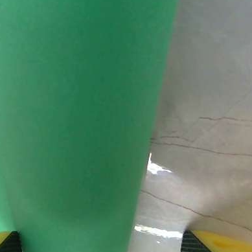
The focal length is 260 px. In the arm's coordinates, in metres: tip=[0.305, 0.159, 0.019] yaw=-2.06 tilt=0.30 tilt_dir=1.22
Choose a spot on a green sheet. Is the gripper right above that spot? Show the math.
Green sheet: at (42, 121)
Where the gripper would land: (104, 233)
Gap right in the picture ≈ -0.020 m
Gap up in the picture ≈ 0.044 m
Picture right, in the arm's axes = (cos(yaw), sin(yaw)) = (cos(-2.06), sin(-2.06)) = (-0.470, -0.883)
Picture up, in the arm's axes = (-sin(yaw), cos(yaw)) = (0.883, -0.470)
Move = gap right · picture right + gap up · picture up = -0.020 · (-0.470, -0.883) + 0.044 · (0.883, -0.470) = (0.048, -0.003) m
New position = tip + move = (0.305, 0.159) + (0.048, -0.003) = (0.353, 0.156) m
Length of the move = √(0.048² + (-0.003)²) = 0.048 m
Lined up (within 0.02 m)? 0.048 ≥ 0.02, so no
